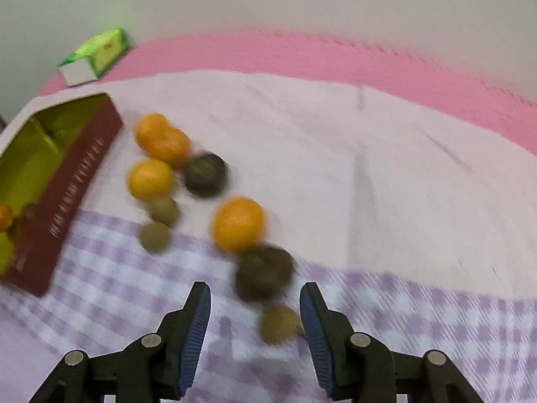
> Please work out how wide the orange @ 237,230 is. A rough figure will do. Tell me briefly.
Around 3 cm, I'd say.
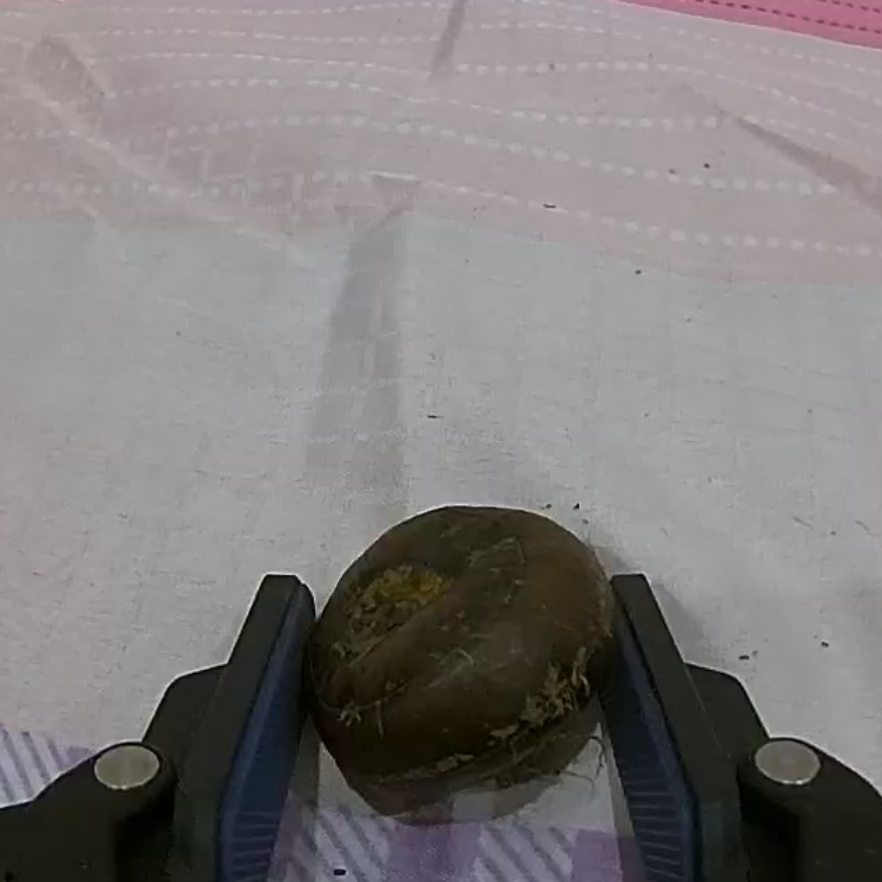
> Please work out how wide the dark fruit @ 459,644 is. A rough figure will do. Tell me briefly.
Around 4 cm, I'd say.
